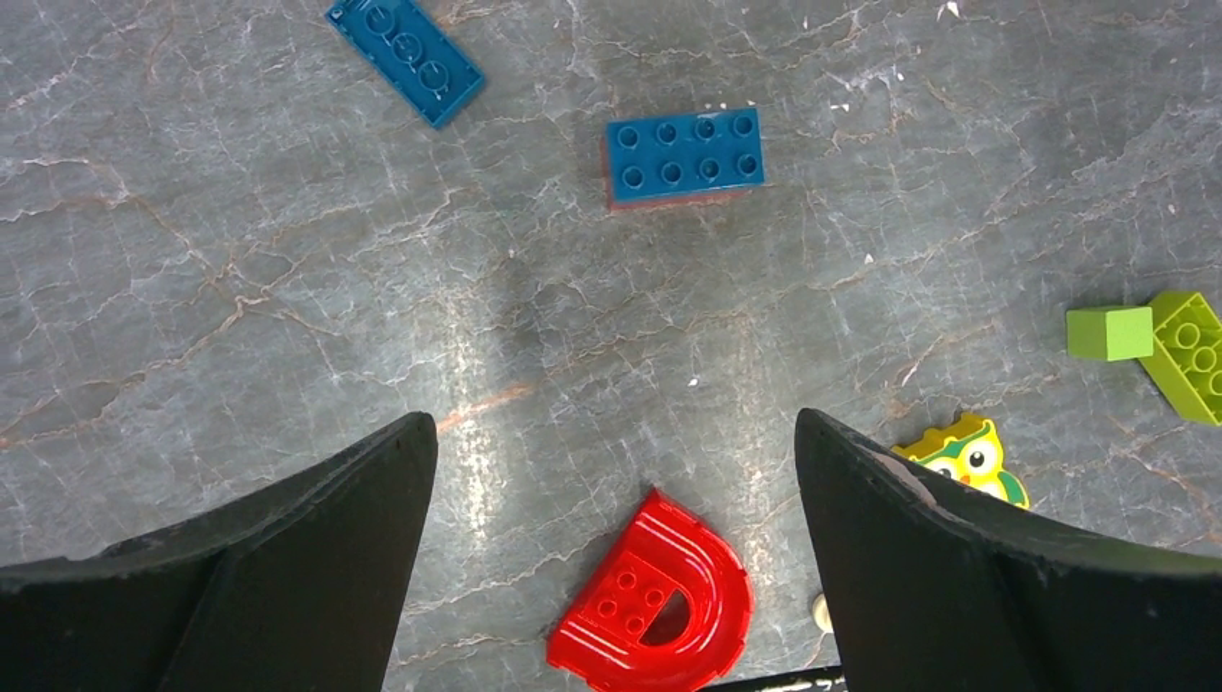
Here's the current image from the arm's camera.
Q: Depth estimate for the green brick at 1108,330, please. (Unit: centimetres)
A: Maybe 29.9 cm.
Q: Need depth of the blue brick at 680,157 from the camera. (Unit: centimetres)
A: 25.7 cm or so.
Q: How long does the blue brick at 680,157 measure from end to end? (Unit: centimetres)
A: Maybe 6.4 cm.
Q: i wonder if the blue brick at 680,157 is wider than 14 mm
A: yes
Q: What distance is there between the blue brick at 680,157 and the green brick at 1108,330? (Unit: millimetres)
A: Somewhere around 228 mm.
